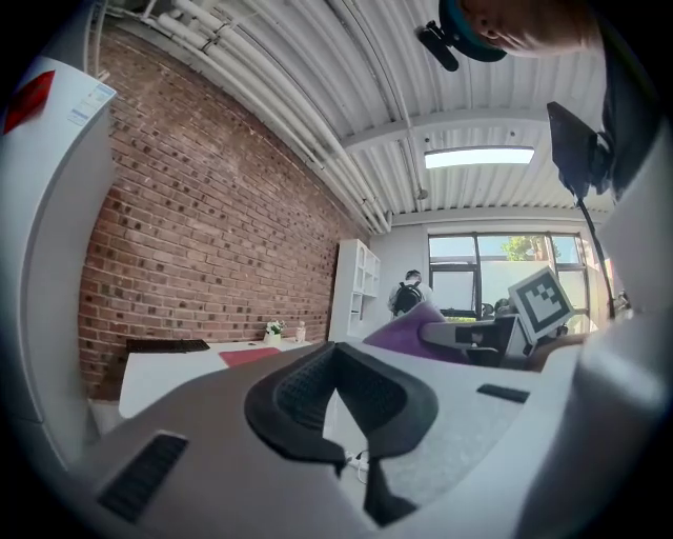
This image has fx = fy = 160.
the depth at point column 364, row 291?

2.15m

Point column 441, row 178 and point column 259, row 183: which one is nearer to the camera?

point column 259, row 183

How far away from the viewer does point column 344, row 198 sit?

2.18m

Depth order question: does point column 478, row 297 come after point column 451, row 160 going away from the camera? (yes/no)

yes

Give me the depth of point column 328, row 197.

1.97m

